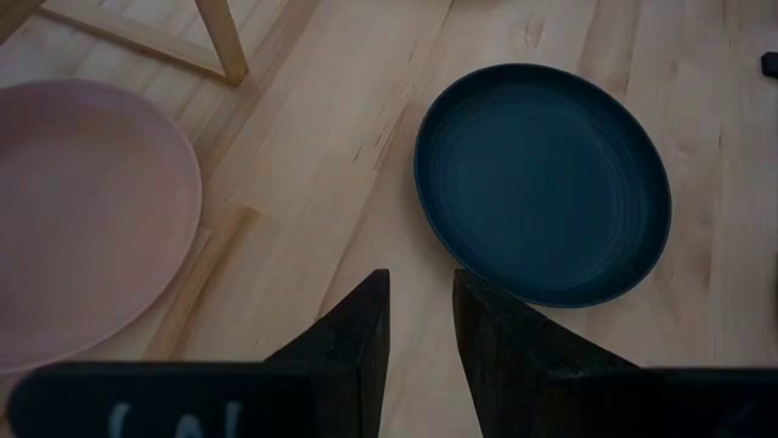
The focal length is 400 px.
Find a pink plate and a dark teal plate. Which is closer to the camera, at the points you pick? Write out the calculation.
Pink plate: pixel (101, 190), depth ≈ 27.8 cm
Dark teal plate: pixel (543, 187), depth ≈ 31.2 cm
Compare the depths: 27.8 < 31.2
Answer: pink plate
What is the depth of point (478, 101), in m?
0.32
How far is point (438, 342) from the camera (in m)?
0.27
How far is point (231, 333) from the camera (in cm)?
25.8
